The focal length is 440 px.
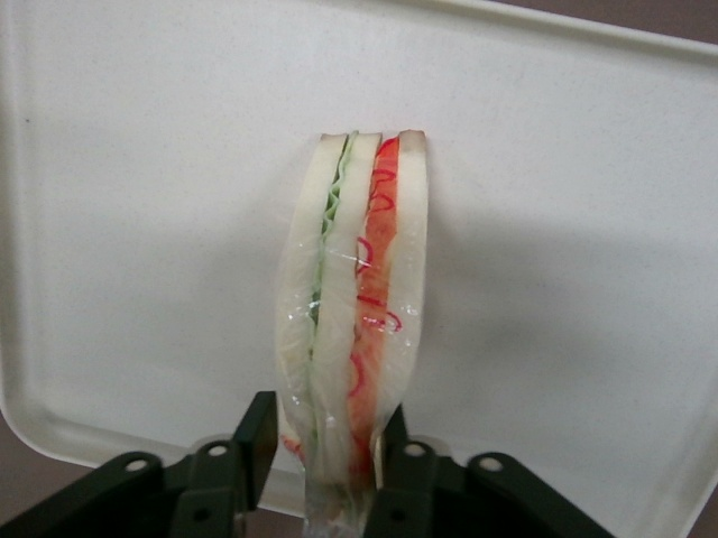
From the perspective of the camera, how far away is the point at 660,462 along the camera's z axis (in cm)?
22.3

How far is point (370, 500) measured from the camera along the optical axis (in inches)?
5.27

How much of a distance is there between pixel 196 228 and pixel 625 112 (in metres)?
0.196

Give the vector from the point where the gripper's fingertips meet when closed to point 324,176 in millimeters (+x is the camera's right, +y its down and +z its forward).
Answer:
(-2, -90, 2)

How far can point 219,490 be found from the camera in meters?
0.095

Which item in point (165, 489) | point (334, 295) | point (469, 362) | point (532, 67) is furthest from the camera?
point (469, 362)

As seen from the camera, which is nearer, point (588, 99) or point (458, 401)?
point (588, 99)

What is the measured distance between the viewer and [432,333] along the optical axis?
0.704 feet

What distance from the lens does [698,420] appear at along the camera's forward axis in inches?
8.43

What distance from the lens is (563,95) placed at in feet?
0.582

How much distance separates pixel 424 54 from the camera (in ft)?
0.585

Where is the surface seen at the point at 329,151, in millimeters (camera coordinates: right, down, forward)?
(-14, -51, 179)

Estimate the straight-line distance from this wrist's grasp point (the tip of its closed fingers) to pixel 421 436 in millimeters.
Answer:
89

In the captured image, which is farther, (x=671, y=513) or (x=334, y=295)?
(x=671, y=513)

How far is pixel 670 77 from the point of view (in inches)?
6.76

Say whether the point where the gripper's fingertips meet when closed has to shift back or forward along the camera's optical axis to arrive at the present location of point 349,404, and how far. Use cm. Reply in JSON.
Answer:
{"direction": "back", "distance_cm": 3.1}

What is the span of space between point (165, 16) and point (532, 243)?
0.188 meters

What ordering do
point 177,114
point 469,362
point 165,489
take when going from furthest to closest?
point 469,362, point 177,114, point 165,489

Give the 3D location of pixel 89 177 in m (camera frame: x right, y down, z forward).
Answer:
(-0.132, -0.047, 0.209)

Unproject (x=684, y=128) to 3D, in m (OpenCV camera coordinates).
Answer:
(0.132, -0.060, 0.176)

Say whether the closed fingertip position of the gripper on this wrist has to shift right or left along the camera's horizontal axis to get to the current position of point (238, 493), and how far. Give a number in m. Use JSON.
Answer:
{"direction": "left", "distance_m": 0.018}

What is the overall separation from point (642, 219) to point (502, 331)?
0.078m

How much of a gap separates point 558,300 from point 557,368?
36 mm

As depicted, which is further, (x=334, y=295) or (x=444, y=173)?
(x=444, y=173)

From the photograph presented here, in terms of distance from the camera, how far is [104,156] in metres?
0.205

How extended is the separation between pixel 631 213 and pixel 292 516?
245 millimetres

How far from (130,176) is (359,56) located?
0.121 m
